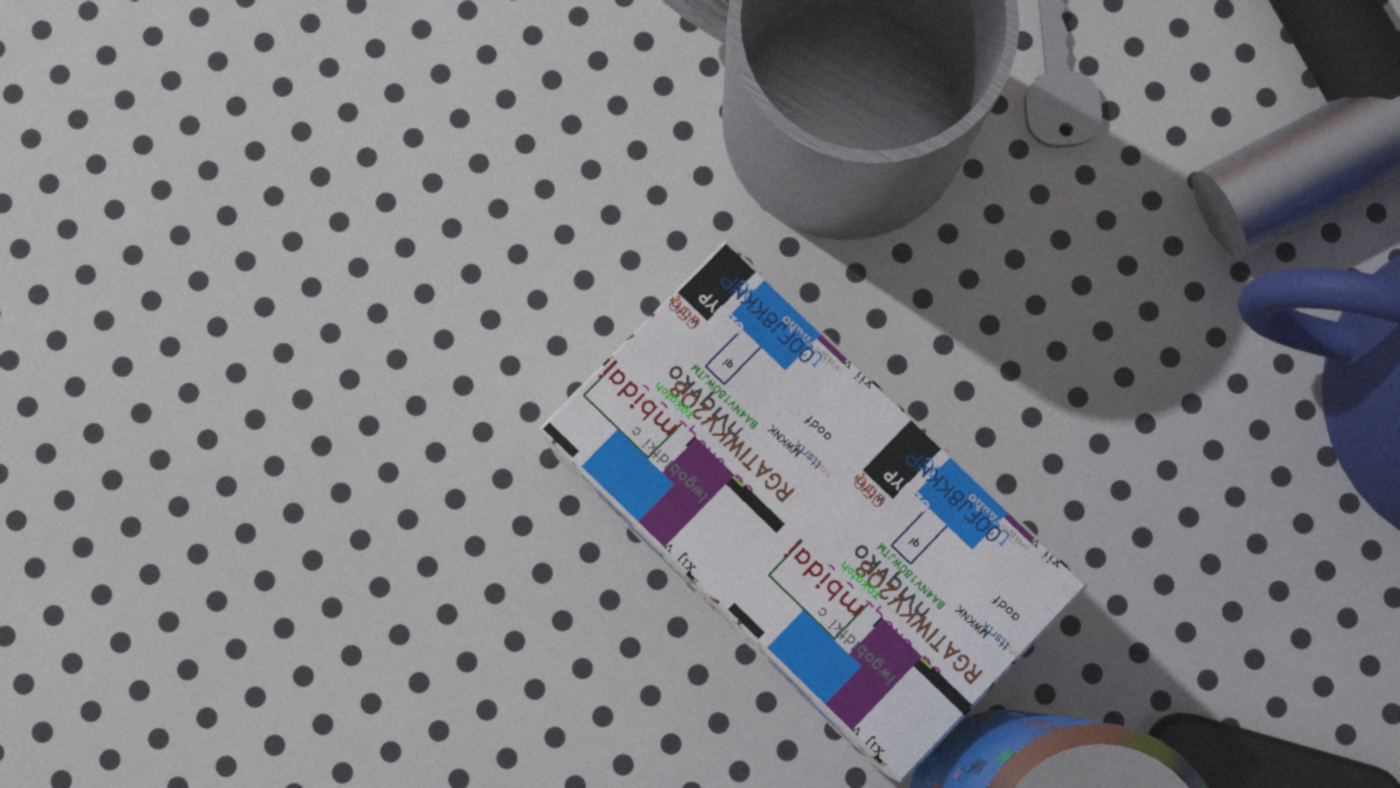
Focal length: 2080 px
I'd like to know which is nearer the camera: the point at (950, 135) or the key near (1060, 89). the point at (950, 135)
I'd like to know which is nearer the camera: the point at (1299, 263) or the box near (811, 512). the box near (811, 512)
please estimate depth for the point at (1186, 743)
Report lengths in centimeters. 55.1 cm
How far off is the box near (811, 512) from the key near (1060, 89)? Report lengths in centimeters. 16.1 cm
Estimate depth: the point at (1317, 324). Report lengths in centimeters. 54.6 cm
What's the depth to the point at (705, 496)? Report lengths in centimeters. 49.0 cm
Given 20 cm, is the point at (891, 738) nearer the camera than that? no
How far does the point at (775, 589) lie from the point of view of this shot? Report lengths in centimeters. 48.7 cm
